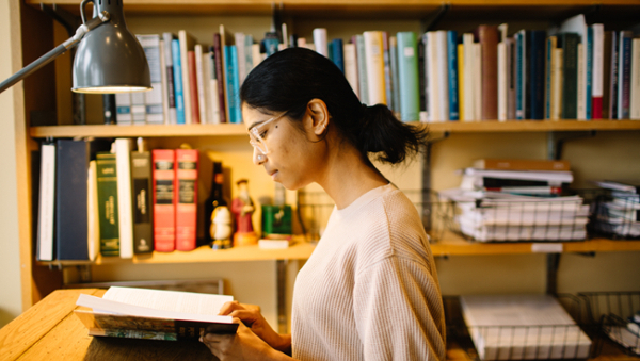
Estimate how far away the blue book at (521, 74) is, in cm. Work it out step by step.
Edge pixels: (520, 30), (520, 119)
Actual size: about 30.1 cm
Size in pixels = 119 - 30 = 89 px
Focal length: about 380 px
Depth = focal length * actual size / size in pixels = 380 * 30.1 / 89 = 128.5 cm
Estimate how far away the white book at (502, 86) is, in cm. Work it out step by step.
Edge pixels: (502, 41), (502, 121)
Actual size: about 26.9 cm
Size in pixels = 121 - 41 = 80 px
Depth = focal length * actual size / size in pixels = 380 * 26.9 / 80 = 127.8 cm
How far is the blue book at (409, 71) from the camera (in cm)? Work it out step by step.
Edge pixels: (406, 31), (410, 121)
Actual size: about 30.1 cm
Size in pixels = sqrt((410 - 406)^2 + (121 - 31)^2) = 90 px
Depth = focal length * actual size / size in pixels = 380 * 30.1 / 90 = 127.1 cm
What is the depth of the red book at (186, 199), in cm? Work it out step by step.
Edge pixels: (187, 148), (186, 250)
Actual size: about 34.7 cm
Size in pixels = sqrt((187 - 186)^2 + (250 - 148)^2) = 102 px
Depth = focal length * actual size / size in pixels = 380 * 34.7 / 102 = 129.3 cm
